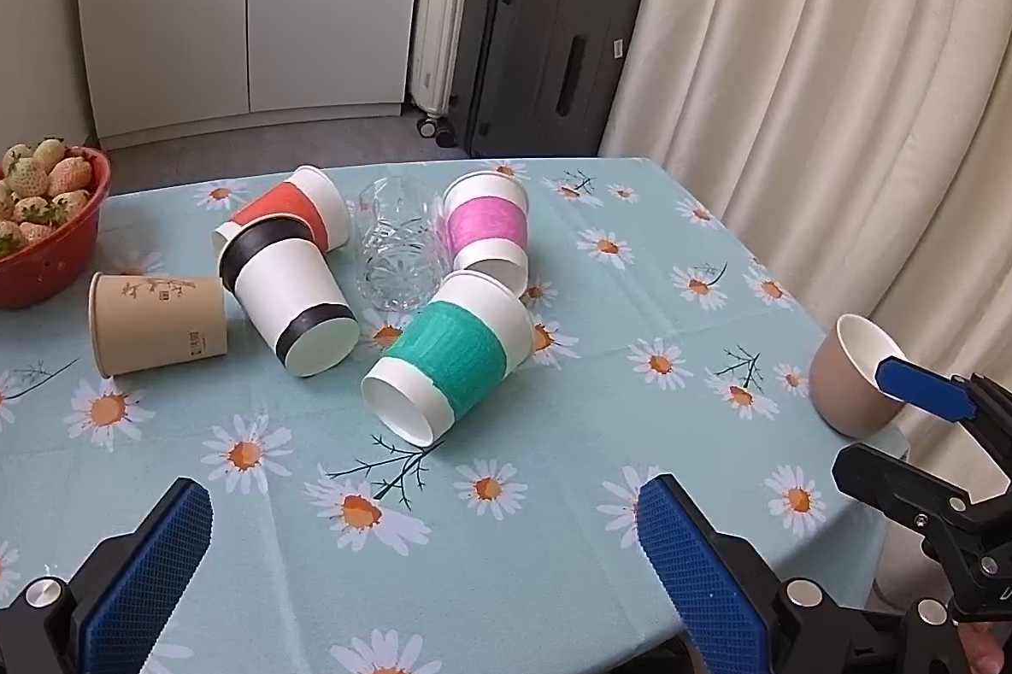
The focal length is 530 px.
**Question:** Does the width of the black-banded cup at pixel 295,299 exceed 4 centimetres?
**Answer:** Yes.

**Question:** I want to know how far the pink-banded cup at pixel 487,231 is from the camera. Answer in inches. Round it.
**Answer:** Maybe 15 inches.

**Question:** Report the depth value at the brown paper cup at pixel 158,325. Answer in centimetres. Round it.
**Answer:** That's 29 centimetres.

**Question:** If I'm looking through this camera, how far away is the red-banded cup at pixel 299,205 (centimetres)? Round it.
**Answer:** Depth: 37 centimetres.

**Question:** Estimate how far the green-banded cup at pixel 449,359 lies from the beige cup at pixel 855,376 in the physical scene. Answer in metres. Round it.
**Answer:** My estimate is 0.32 metres.

